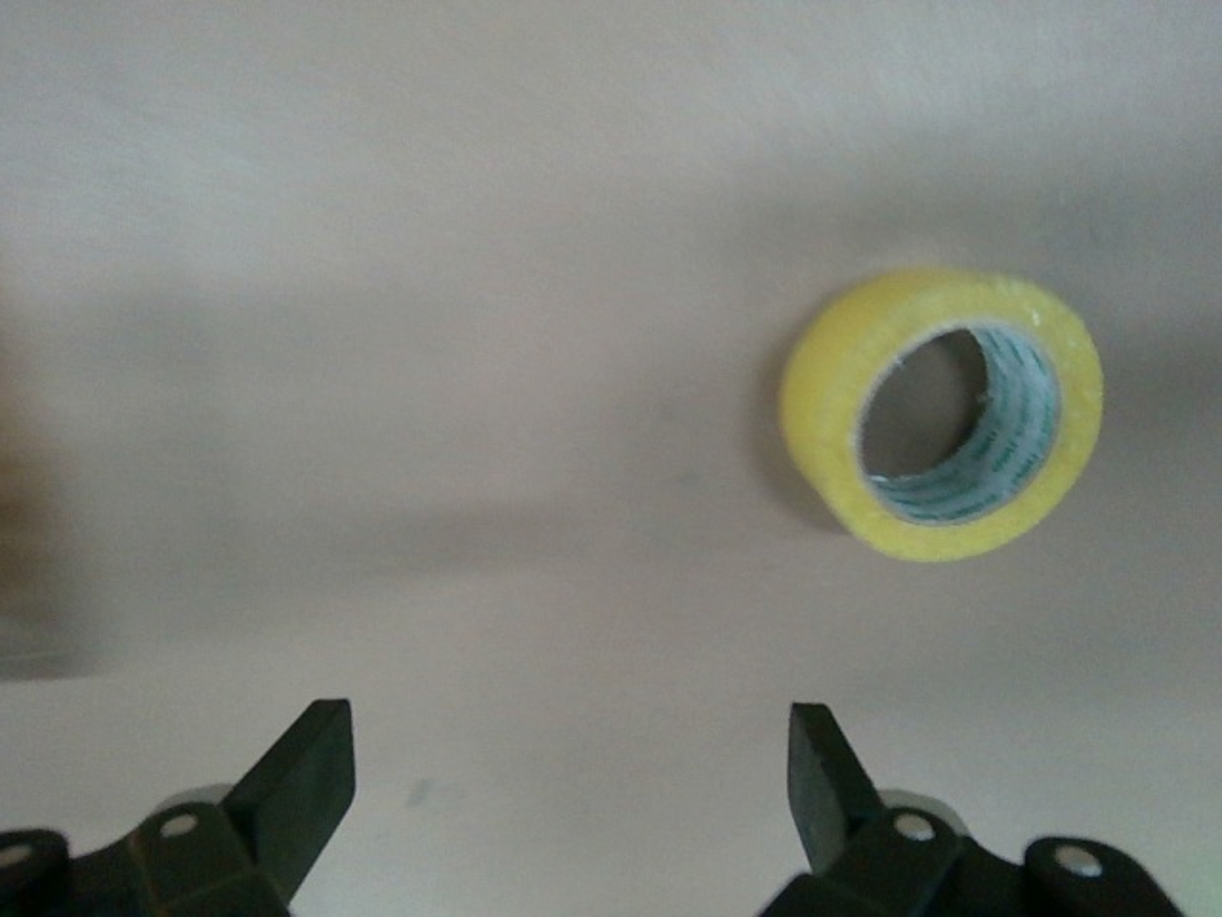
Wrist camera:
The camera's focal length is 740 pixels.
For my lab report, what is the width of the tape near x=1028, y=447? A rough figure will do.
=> Approx. 11 cm.
